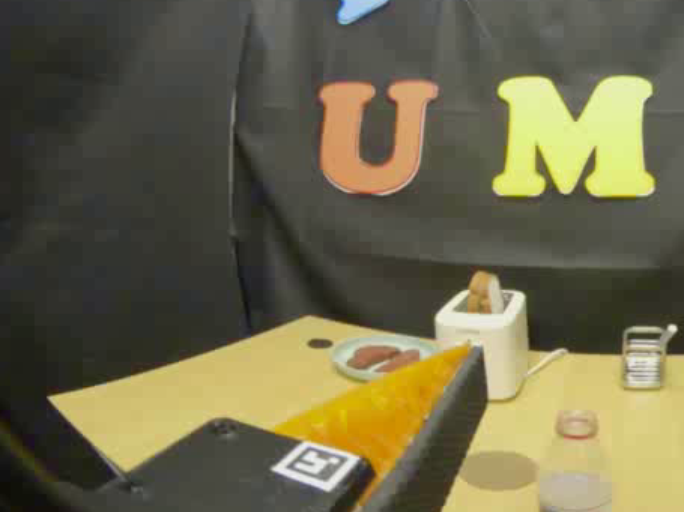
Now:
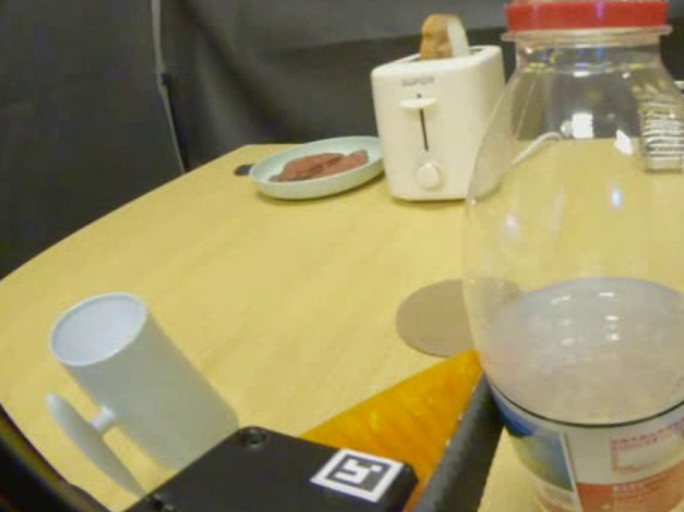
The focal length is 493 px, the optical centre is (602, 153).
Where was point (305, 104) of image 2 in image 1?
[363, 297]
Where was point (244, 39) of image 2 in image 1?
[310, 231]
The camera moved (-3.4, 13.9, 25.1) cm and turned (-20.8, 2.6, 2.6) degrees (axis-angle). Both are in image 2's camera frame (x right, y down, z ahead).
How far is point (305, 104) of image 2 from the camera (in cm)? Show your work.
Match in image 1: (363, 297)
Lens distortion: too large to triangulate
Depth ~ 81.7 cm
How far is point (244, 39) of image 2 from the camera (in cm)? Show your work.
Match in image 1: (310, 231)
Lens distortion: too large to triangulate
Depth ~ 79.0 cm
